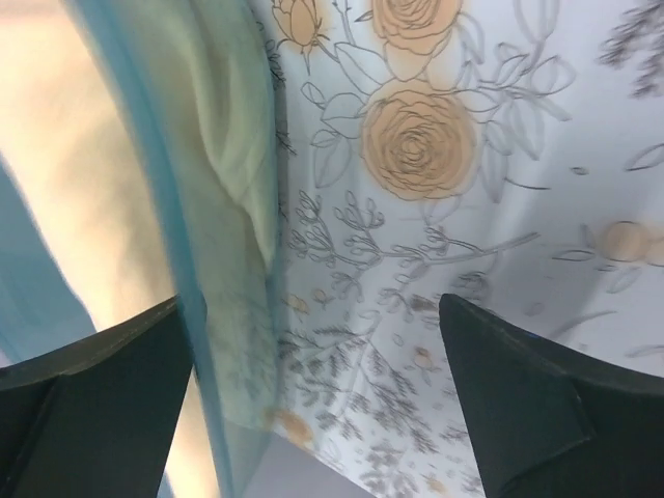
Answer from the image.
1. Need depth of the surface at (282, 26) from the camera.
That's 13.5cm.
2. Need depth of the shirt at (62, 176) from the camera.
That's 14.1cm.
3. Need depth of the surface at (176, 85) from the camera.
That's 12.7cm.
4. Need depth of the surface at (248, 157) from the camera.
That's 14.7cm.
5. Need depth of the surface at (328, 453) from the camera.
That's 27.6cm.
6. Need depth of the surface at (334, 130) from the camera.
That's 14.4cm.
